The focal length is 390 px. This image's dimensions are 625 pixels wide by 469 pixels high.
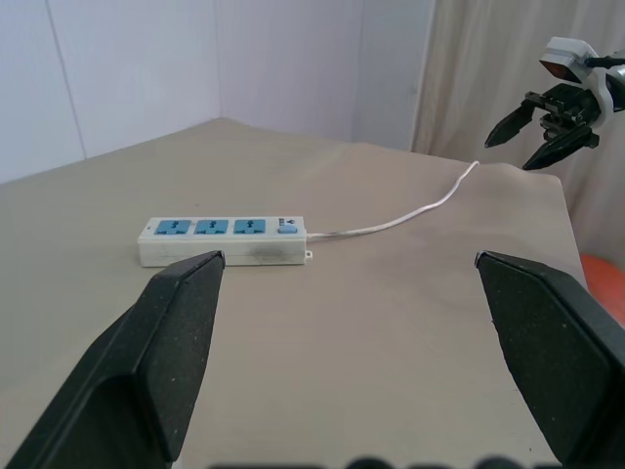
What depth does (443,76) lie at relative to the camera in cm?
125.9

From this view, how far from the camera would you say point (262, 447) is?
0.230 meters

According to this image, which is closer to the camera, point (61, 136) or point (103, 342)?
point (103, 342)

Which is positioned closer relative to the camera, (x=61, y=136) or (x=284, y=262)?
(x=284, y=262)

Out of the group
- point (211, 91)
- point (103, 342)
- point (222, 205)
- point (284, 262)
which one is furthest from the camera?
point (211, 91)

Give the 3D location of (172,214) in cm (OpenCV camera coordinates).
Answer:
(-17.6, -2.7, 48.2)

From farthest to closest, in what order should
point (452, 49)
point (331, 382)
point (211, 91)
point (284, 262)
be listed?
point (452, 49) > point (211, 91) > point (284, 262) > point (331, 382)

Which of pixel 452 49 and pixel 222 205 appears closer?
pixel 222 205

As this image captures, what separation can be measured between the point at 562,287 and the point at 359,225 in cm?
40.4

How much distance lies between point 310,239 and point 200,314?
0.358m

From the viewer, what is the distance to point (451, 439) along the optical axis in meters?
0.237

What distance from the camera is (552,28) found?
1.058 m

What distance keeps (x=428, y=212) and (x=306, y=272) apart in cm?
21.8

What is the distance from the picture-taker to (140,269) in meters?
0.381

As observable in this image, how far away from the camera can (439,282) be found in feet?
1.254

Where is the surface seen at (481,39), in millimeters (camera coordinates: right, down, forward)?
(511, -597, 1154)

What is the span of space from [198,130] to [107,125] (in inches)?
7.32

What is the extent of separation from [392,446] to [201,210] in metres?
0.359

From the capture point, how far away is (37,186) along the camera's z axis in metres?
0.549

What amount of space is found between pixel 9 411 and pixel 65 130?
51.8cm

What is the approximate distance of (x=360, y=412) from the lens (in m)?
0.253

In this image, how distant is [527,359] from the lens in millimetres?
80

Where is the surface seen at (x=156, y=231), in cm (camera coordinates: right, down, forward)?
(-15.8, -0.5, 38.8)
